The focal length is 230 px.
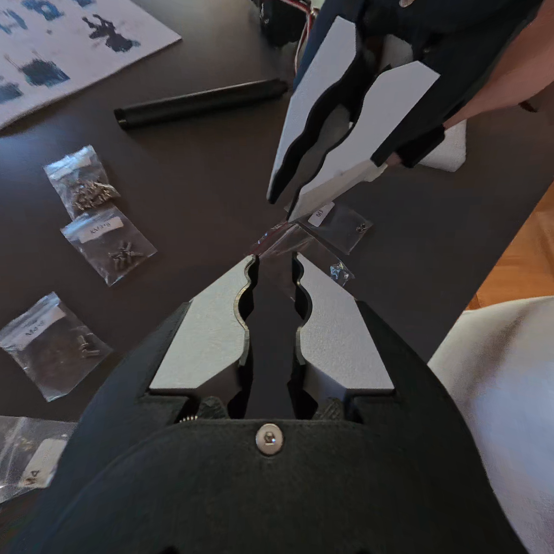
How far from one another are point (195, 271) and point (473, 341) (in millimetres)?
221

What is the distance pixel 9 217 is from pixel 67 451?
21.6cm

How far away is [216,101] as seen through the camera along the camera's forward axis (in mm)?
214

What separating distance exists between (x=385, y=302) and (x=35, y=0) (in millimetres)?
490

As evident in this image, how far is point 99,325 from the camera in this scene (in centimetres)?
15.5

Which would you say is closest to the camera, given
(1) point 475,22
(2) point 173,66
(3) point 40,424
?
(1) point 475,22

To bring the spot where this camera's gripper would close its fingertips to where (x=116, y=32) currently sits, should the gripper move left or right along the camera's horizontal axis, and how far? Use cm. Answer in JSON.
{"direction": "left", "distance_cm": 17.3}

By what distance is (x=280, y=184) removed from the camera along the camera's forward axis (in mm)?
164

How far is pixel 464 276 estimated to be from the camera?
0.601 feet

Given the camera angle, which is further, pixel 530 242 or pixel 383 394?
pixel 530 242

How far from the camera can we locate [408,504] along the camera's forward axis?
4.1 centimetres

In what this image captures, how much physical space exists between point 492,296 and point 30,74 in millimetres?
1862

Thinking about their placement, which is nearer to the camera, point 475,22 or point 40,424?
point 475,22

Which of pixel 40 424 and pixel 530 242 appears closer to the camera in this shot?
pixel 40 424

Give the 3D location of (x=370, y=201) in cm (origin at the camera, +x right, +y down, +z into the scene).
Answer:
(8.1, -6.6, 20.1)

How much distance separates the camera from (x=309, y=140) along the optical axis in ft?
0.486

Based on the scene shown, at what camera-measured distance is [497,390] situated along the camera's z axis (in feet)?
0.518

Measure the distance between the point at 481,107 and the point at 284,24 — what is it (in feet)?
0.751

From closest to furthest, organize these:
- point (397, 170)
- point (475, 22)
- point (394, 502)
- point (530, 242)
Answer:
point (394, 502)
point (475, 22)
point (397, 170)
point (530, 242)

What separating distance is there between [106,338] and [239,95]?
23.3 centimetres

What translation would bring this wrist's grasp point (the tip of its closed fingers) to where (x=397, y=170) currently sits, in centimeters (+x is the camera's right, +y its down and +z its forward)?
(11.2, -8.4, 6.1)

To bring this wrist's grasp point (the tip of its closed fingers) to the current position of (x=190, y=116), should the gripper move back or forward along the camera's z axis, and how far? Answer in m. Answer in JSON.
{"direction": "forward", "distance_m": 0.065}

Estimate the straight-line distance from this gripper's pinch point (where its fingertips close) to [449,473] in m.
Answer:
0.124

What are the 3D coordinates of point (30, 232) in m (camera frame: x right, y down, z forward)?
(-0.183, -0.033, 0.173)

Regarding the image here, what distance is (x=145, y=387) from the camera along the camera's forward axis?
0.064 meters

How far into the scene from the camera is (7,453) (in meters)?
0.110

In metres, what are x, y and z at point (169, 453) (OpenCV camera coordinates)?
(-0.022, 0.036, 0.048)
